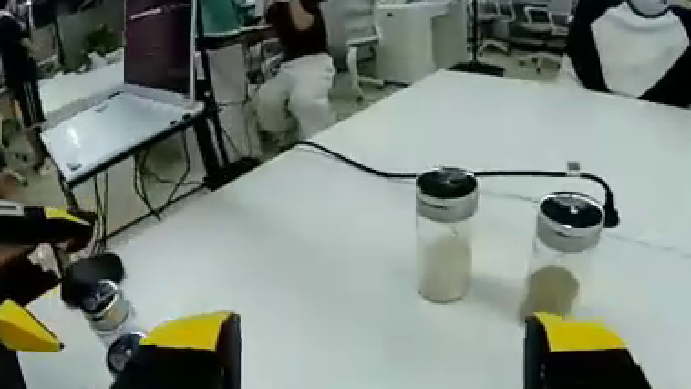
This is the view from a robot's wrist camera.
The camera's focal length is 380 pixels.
the bottle at (445, 192) grasp width:
0.04 m.
camera proximity the monitor at (161, 0) vs the bottle at (445, 192):
The bottle.
